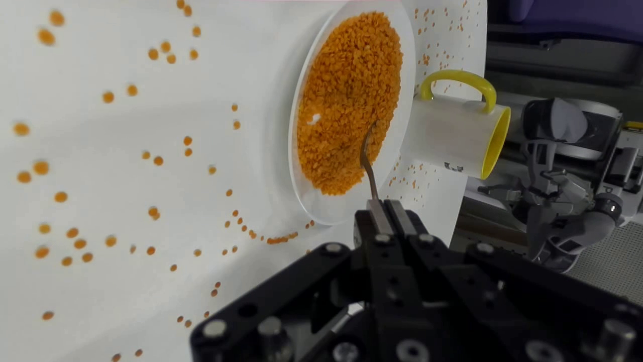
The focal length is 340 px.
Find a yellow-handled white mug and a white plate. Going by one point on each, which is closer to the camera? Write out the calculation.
Yellow-handled white mug: pixel (456, 131), depth ≈ 35.6 cm
White plate: pixel (329, 209), depth ≈ 29.5 cm
Compare the depths: 29.5 < 35.6
Answer: white plate
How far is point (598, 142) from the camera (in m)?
1.534
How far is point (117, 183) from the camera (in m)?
0.155
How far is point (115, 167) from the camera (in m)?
0.153
